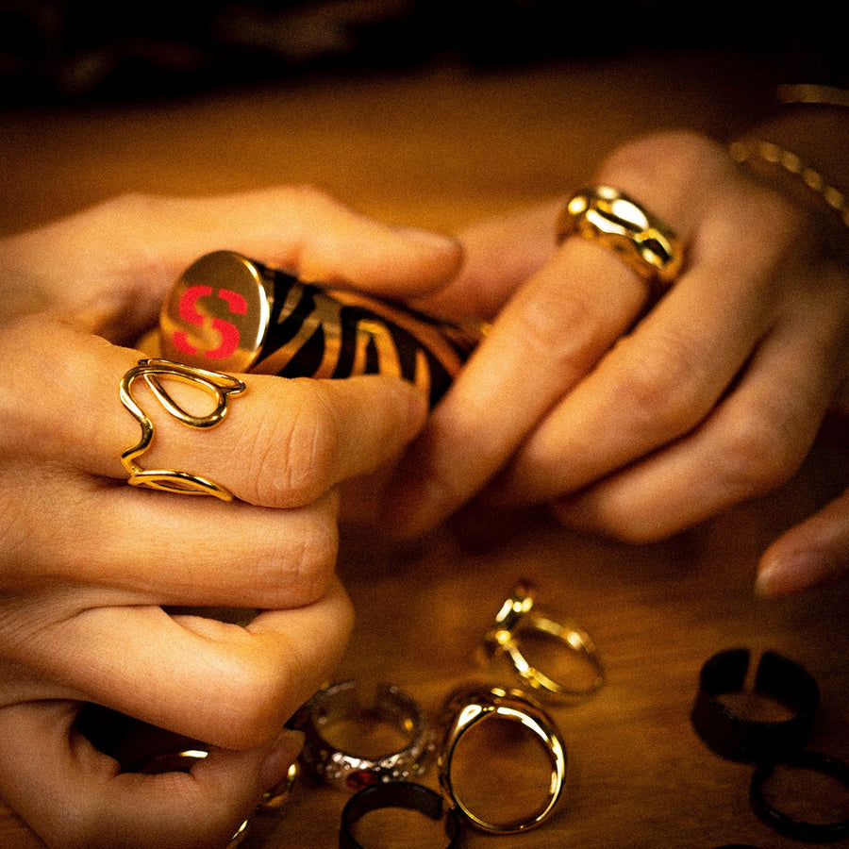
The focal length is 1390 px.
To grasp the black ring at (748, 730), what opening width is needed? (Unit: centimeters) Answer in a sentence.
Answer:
The estimated width of the black ring at (748, 730) is 2.0 centimeters.
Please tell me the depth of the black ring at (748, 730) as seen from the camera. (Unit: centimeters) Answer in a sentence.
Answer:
The black ring at (748, 730) appears at a camera distance of 22.1 centimeters.
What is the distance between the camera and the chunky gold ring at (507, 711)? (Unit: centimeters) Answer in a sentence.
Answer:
Measured from the camera, the chunky gold ring at (507, 711) is 22.3 centimeters away.
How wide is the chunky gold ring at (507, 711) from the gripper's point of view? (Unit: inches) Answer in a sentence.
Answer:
The chunky gold ring at (507, 711) measures 0.8 inches across.
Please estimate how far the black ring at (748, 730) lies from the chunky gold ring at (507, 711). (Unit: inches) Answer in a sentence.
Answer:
The distance of the black ring at (748, 730) from the chunky gold ring at (507, 711) is about 1.5 inches.
